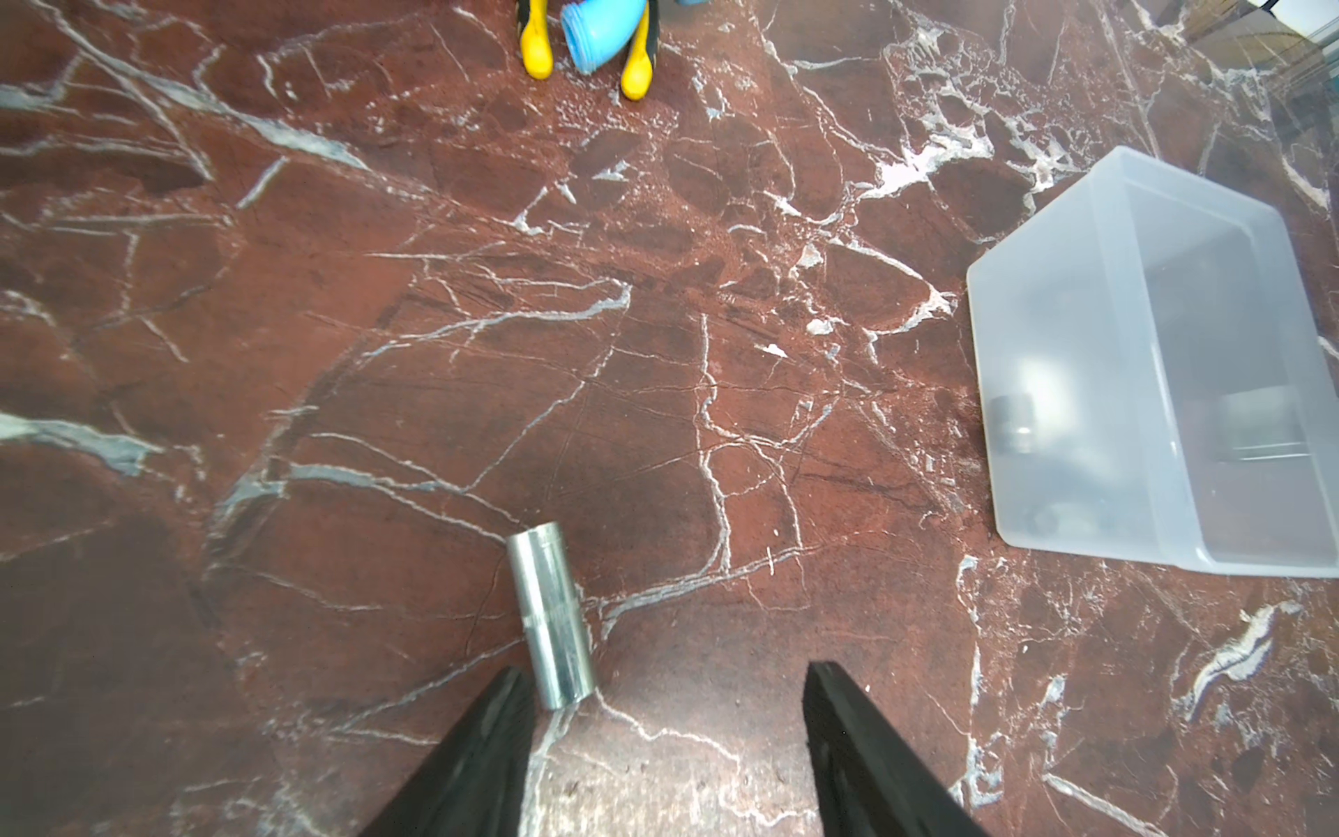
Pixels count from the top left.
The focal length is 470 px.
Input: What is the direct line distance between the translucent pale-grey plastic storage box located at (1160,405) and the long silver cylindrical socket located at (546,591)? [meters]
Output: Approximately 0.204 meters
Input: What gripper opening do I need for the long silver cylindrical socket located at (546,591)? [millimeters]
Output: Approximately 16 millimeters
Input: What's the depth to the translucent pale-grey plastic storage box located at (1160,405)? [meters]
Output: Approximately 0.153 meters
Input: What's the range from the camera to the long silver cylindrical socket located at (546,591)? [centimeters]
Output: Approximately 13.7 centimeters
